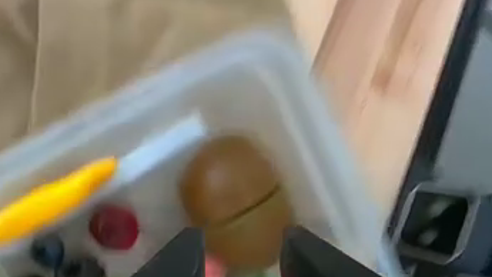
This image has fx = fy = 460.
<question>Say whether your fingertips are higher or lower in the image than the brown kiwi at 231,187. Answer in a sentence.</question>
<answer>In the image, the fingertips appear lower than the brown kiwi at 231,187.</answer>
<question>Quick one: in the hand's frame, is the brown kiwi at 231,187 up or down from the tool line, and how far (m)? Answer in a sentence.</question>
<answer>For the arm to point straight at the brown kiwi at 231,187, its up/down shift in the gripper frame is 0.023 meters down.</answer>
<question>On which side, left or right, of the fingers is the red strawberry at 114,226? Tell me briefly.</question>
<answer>Confirmed: left.</answer>
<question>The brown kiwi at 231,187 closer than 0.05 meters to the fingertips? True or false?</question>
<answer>False.</answer>
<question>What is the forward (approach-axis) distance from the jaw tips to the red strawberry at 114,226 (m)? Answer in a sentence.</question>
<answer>It's 0.104 meters.</answer>
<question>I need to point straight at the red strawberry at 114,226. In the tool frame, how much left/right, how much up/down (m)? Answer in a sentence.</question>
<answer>It's 0.056 meters left and 0.047 meters down in the gripper's frame.</answer>
